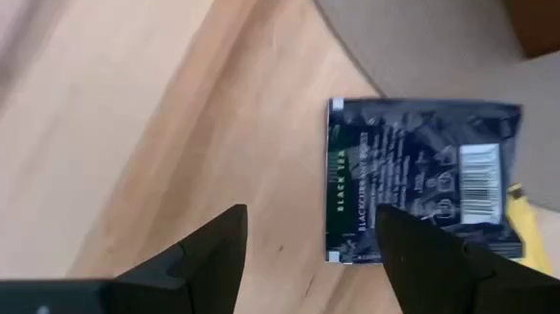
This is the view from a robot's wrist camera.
depth at pixel (271, 230): 12.0 cm
distance from pixel (491, 137) to pixel (490, 7): 5.5 cm
distance from camera to pixel (267, 181): 12.0 cm
pixel (58, 207) z distance from camera: 11.0 cm
pixel (271, 230) distance from pixel (58, 207): 7.7 cm
measured depth of pixel (61, 267): 11.1 cm
